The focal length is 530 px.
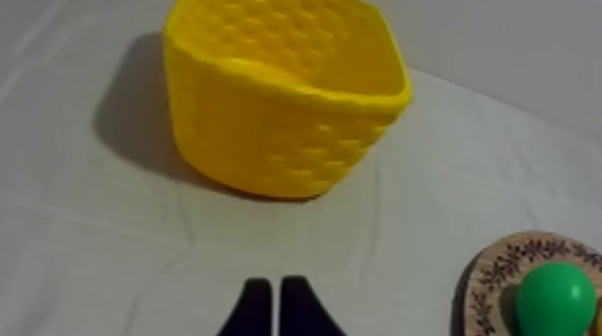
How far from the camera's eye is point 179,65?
1.127 feet

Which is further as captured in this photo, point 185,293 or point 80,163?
point 80,163

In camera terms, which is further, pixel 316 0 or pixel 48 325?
pixel 316 0

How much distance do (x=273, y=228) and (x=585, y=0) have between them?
1.915 feet

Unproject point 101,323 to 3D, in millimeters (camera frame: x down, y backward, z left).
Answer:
(91, -283, 117)

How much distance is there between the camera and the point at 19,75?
439 mm

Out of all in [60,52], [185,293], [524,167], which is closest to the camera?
[185,293]

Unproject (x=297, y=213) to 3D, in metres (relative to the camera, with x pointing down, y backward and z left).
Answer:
(0.036, -0.422, 0.003)

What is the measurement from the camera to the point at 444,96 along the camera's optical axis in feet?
2.315

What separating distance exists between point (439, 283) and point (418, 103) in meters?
0.306

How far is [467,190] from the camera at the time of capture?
1.760ft

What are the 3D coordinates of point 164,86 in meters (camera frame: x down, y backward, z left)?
(-0.081, -0.495, 0.131)

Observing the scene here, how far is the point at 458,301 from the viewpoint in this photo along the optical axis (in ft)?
1.311

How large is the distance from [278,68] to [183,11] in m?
0.164

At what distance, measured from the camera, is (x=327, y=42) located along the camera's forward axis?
0.546 metres

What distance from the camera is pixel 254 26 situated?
0.541 m

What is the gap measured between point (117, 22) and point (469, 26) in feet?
1.527

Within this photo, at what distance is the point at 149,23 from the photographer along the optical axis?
58.7 cm

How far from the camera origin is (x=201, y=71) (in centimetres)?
33.2

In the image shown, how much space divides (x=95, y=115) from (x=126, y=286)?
0.183 meters

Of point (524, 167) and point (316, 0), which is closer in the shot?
point (316, 0)

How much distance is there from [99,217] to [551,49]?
659 mm

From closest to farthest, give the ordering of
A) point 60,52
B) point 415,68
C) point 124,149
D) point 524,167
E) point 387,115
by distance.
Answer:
point 387,115 < point 124,149 < point 60,52 < point 524,167 < point 415,68
